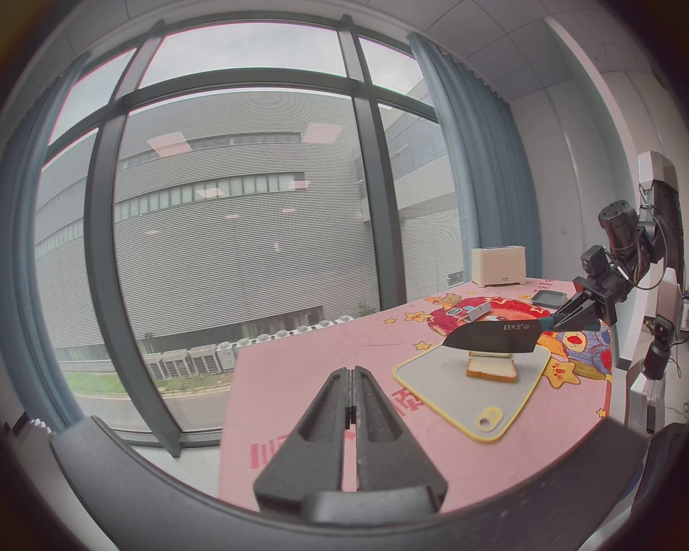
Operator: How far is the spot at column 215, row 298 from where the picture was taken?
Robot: 77.2 cm.
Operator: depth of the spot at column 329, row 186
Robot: 93.3 cm.
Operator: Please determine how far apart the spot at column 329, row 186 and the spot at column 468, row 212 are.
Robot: 87.5 cm.
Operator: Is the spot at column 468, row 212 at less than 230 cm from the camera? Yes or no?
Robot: Yes.
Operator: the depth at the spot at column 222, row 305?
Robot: 78.8 cm.
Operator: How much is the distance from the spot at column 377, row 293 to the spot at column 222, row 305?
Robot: 82.9 cm.
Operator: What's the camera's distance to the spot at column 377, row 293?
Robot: 110.3 cm.
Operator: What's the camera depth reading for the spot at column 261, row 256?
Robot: 84.0 cm.
